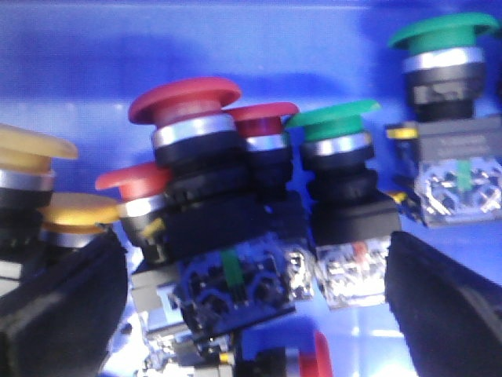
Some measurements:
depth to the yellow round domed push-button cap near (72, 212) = 0.14 metres
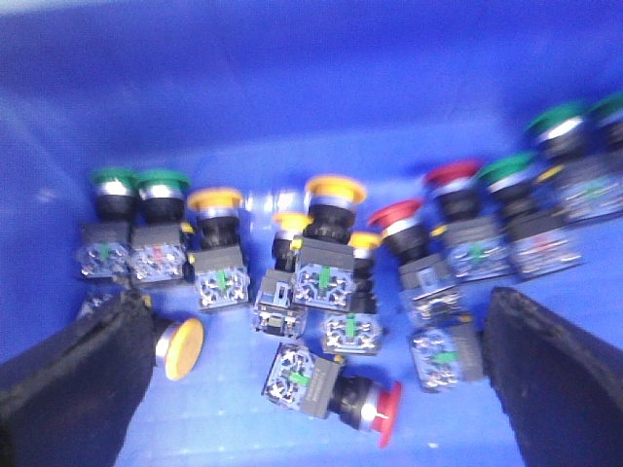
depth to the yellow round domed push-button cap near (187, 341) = 0.29 metres
